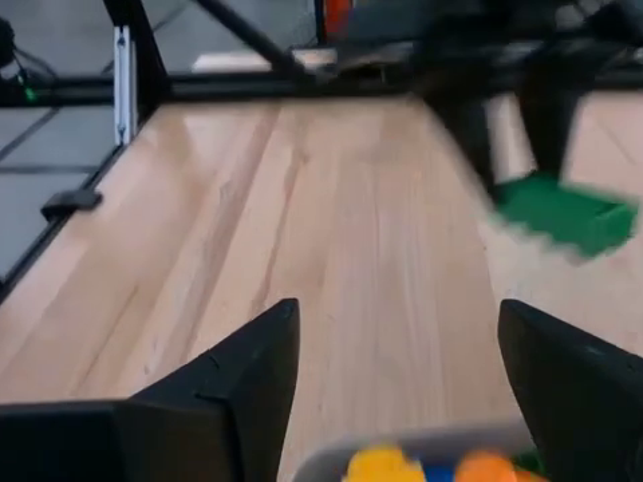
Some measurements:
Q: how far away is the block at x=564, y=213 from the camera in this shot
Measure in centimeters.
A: About 22.7 cm.
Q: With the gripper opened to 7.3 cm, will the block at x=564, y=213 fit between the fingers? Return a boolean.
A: True
